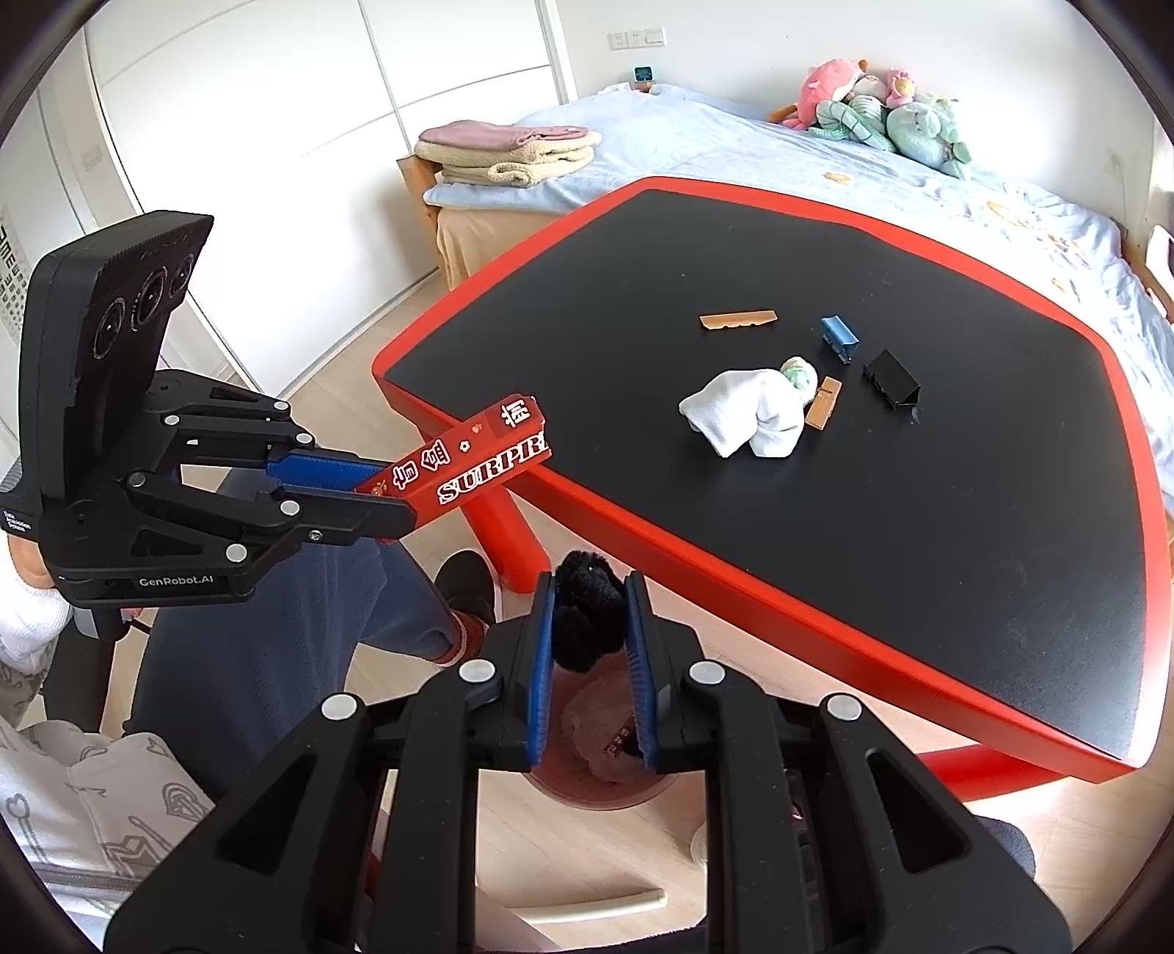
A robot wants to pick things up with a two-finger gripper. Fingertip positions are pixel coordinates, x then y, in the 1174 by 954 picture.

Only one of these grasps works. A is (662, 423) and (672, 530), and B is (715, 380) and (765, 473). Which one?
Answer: B

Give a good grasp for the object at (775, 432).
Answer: [[663, 434], [817, 424]]

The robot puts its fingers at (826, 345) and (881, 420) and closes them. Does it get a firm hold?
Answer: No

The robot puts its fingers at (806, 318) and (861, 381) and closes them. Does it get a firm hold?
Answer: Yes

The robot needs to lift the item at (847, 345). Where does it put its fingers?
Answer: [[814, 352], [861, 345]]

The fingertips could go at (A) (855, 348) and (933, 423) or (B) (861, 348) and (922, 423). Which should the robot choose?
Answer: B

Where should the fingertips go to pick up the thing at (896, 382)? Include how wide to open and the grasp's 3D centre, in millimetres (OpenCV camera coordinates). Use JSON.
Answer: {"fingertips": [[872, 355], [912, 413]], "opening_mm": 58, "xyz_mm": [206, -63, 251]}

